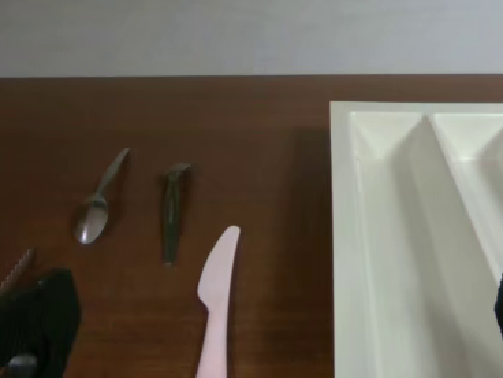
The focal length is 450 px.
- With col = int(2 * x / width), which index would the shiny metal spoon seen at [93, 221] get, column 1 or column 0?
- column 0
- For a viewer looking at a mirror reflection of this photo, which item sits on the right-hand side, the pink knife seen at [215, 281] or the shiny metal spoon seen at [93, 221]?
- the shiny metal spoon
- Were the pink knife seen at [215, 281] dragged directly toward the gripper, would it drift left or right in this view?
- right
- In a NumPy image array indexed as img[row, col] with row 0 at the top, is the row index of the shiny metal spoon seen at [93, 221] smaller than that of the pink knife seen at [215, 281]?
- yes
